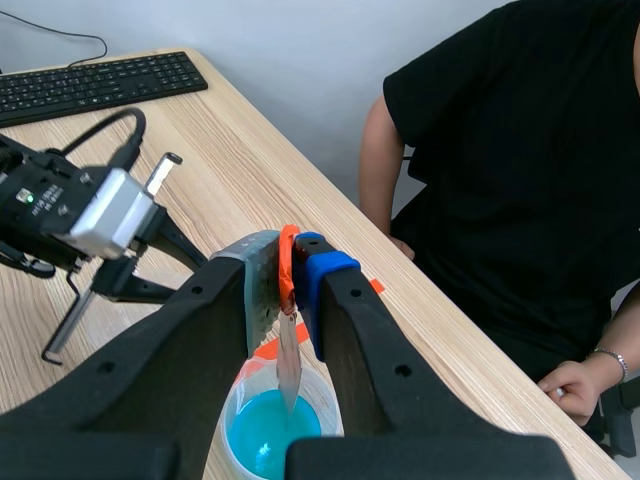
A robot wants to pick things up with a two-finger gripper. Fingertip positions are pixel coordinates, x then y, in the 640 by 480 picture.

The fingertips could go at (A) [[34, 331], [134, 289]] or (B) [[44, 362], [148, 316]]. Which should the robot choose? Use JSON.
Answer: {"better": "A", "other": "misses"}

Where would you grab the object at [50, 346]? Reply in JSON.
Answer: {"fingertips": [[57, 320], [70, 344]]}

